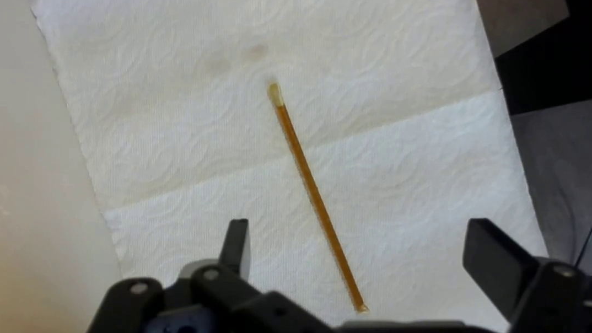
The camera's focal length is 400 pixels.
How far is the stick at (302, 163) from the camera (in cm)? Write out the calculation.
Actual span ~ 16.4 cm
Opposite edges: (270, 83), (362, 312)
Span in pixels = sqrt((362 - 270)**2 + (312 - 83)**2) = 247 px
Distance = focal length * actual span / span in pixels = 400 * 16.4 / 247 = 26.6 cm
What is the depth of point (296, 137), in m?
0.268
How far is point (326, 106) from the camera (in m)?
0.264
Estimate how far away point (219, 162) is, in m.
0.276
